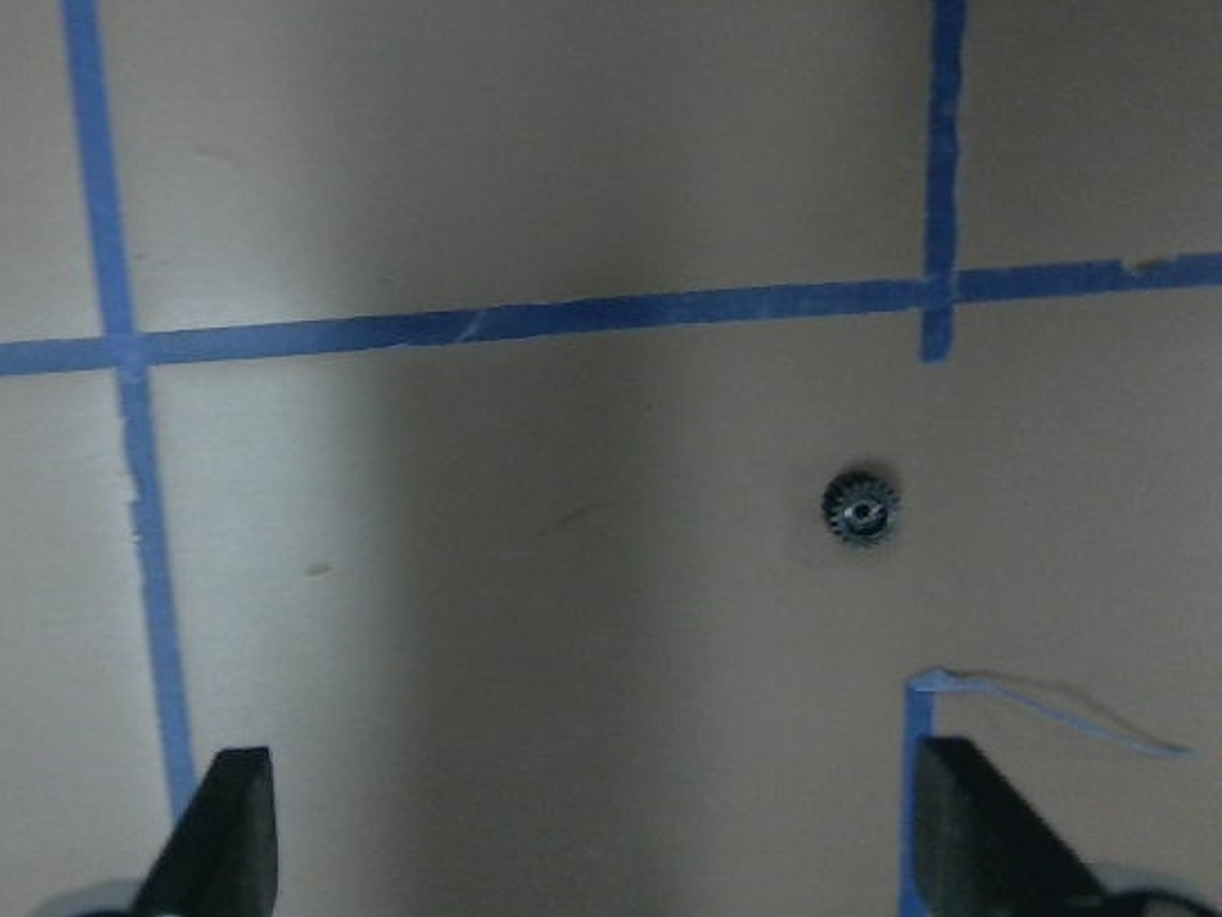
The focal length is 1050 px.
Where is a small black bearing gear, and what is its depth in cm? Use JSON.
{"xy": [863, 502], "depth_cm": 32.3}
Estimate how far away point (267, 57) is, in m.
0.299
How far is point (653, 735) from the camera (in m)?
0.343
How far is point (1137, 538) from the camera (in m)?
0.330
